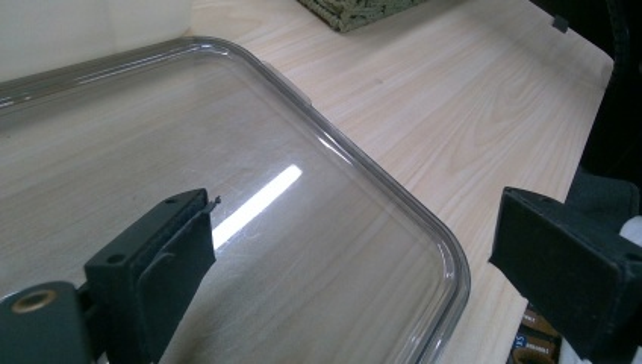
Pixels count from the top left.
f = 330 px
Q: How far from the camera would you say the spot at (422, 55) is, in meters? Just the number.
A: 0.28
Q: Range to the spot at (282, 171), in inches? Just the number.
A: 7
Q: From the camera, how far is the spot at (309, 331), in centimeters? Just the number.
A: 13
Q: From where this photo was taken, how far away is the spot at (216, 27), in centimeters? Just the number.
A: 21
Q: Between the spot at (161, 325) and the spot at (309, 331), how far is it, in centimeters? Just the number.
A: 7
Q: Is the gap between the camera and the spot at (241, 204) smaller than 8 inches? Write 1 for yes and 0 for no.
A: 1
